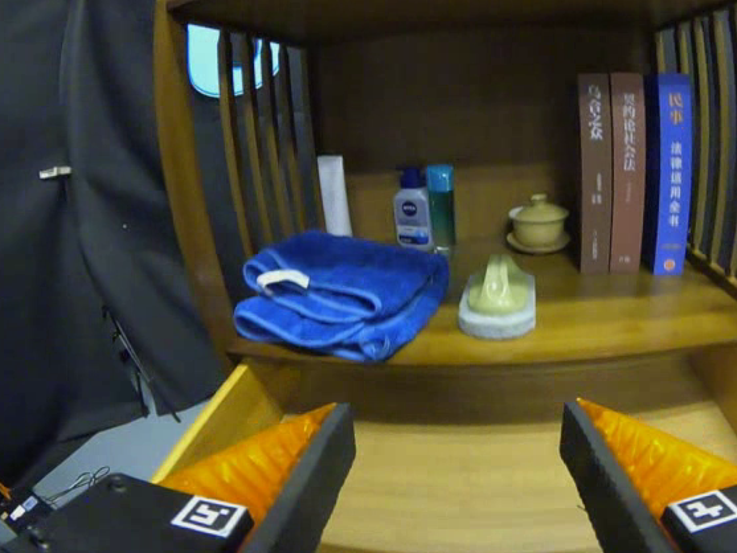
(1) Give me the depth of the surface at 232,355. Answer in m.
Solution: 0.413
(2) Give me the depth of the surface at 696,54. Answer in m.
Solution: 0.321
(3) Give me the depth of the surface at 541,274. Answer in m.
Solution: 0.489
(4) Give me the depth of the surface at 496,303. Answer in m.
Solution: 0.369
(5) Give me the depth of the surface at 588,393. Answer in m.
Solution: 0.420
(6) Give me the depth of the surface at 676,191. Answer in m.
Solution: 0.376
